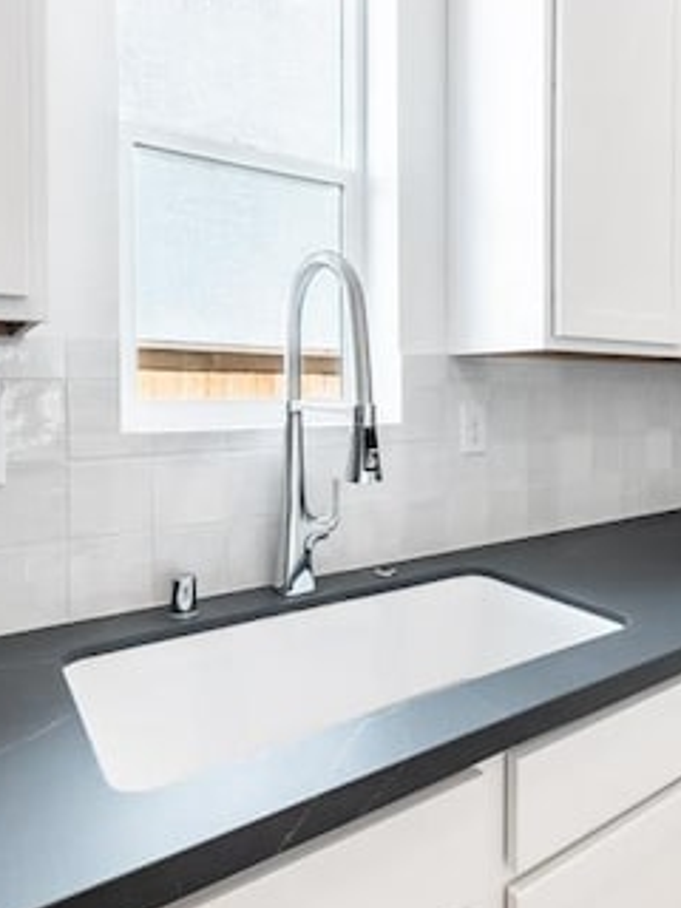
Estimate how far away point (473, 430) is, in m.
1.620
